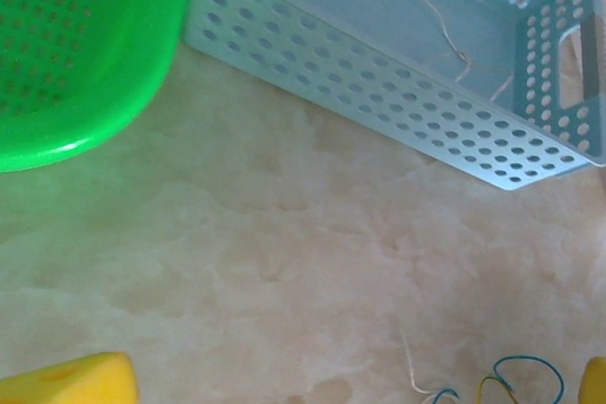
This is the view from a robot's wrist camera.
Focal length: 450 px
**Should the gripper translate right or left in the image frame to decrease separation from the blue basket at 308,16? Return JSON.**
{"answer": "left"}

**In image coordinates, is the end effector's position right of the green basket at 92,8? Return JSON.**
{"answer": true}

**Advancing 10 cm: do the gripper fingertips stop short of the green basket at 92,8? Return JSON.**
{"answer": true}

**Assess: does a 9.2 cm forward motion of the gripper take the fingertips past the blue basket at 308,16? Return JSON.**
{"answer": false}

